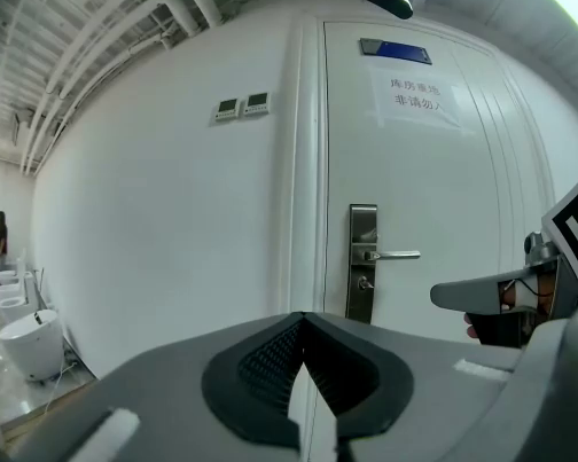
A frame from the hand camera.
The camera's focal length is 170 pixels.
Seen from the camera, of pixel (304, 295) and pixel (223, 100) the further one is pixel (223, 100).
The estimated depth of pixel (216, 310) from the camera is 48.3 cm.
Of the two, pixel (297, 266) and pixel (184, 189), the farther is pixel (184, 189).
The estimated depth of pixel (334, 211) from the camera is 43.3 cm.
Pixel (367, 278) appears at a camera distance of 39.8 cm.
The distance separating pixel (304, 295) and pixel (223, 100) is roughly 69.5 cm.
Pixel (334, 211) and pixel (184, 189) sit about 48.3 cm from each other.
